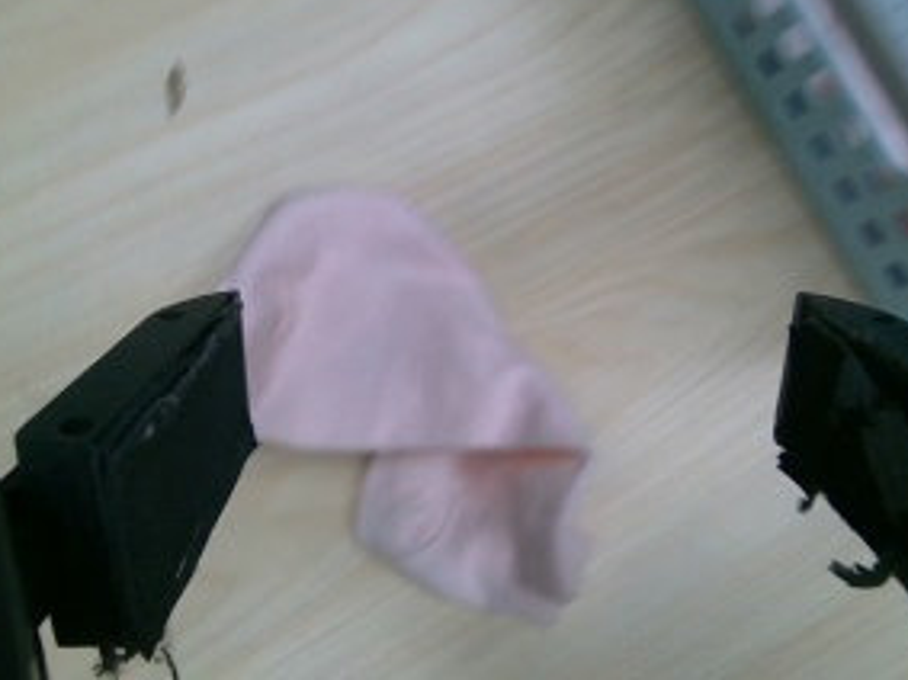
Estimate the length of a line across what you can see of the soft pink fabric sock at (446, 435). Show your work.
Real size: about 14.5 cm
Opposite edges: (255, 237), (578, 571)
Size in the image = sqrt((578 - 255)^2 + (571 - 237)^2) = 465 px
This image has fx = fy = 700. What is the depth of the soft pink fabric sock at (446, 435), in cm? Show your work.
Depth = focal length * real size / size in the image = 700 * 14.5 / 465 = 21.8 cm
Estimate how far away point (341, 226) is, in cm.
21.9
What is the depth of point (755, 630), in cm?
22.0
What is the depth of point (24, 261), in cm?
21.3
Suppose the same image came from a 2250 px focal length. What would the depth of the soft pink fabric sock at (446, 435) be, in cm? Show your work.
Depth = focal length * real size / size in the image = 2250 * 14.5 / 465 = 70.2 cm
